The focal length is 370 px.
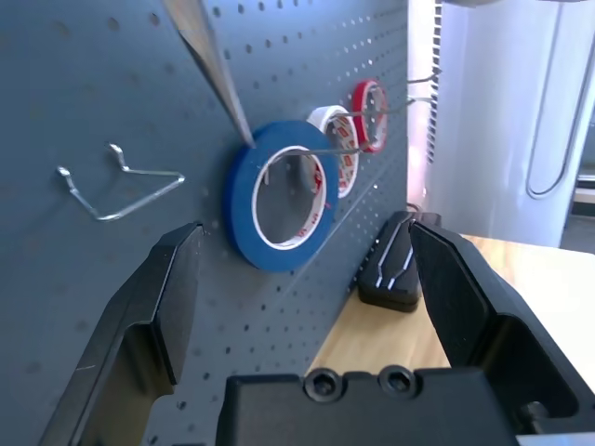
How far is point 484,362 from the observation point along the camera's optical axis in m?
0.09

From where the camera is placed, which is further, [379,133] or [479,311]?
[379,133]

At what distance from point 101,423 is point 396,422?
50 mm

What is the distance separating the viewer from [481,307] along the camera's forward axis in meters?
0.09

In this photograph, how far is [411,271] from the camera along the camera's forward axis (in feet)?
1.74

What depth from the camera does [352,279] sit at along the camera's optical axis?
1.841 ft

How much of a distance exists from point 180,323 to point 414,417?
6.5 centimetres

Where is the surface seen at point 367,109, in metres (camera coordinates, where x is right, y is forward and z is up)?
(0.102, 0.526, 0.169)

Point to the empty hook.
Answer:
[125,169]

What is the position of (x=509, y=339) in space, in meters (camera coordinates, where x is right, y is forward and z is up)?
(0.048, 0.082, -0.026)

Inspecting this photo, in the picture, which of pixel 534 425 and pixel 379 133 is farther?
pixel 379 133

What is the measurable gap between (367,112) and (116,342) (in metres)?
0.48

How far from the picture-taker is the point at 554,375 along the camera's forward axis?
0.07 metres

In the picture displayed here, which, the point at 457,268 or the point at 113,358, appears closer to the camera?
the point at 113,358

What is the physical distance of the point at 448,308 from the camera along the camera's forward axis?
102 millimetres

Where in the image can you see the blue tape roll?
(278, 196)

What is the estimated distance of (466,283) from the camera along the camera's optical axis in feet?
0.30

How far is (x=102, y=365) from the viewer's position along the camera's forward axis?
6.7 cm
